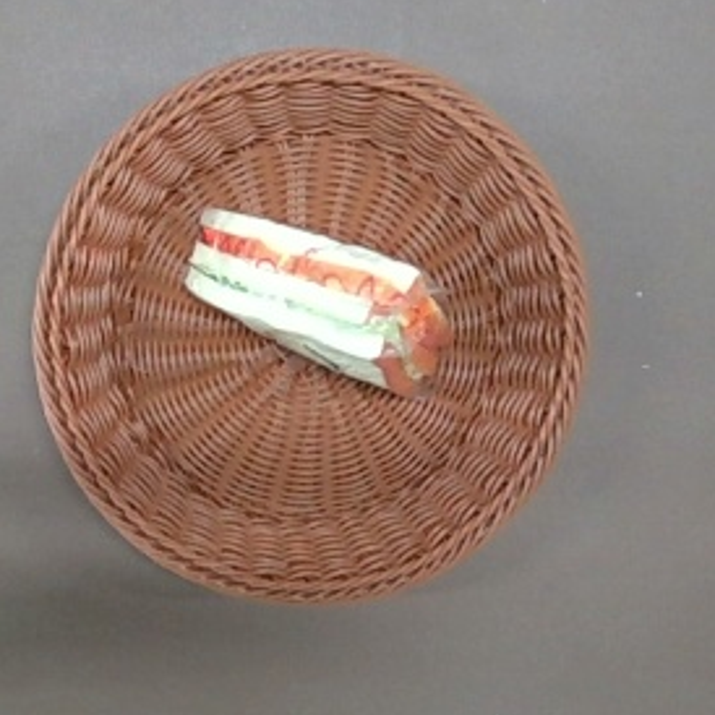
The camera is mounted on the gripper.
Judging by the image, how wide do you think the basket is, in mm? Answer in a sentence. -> The basket measures 293 mm across.
